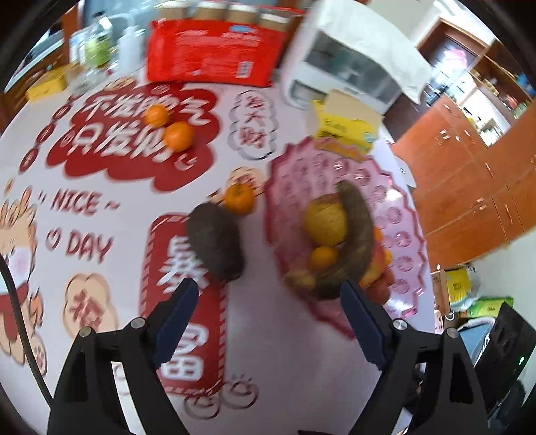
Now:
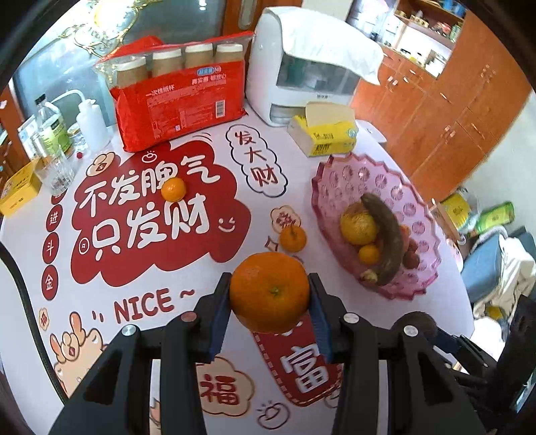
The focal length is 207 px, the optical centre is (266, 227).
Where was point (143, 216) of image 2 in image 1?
[122, 131]
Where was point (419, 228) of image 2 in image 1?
[406, 264]
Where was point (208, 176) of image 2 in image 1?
[197, 119]
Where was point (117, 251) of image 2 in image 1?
[86, 150]
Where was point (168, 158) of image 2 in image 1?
[174, 95]
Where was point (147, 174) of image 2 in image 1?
[149, 101]
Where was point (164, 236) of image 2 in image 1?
[126, 151]
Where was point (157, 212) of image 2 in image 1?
[135, 132]
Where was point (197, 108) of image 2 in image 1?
[221, 61]
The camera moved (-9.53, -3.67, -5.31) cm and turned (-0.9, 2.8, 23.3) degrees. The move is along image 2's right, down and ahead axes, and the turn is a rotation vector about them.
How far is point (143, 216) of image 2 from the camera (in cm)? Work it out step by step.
Match in image 1: (122, 131)
Lens distortion: too large to triangulate
Estimated depth: about 29.1 cm
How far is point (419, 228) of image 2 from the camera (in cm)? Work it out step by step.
Match in image 1: (406, 264)
Lens distortion: too large to triangulate
Estimated depth: about 32.7 cm
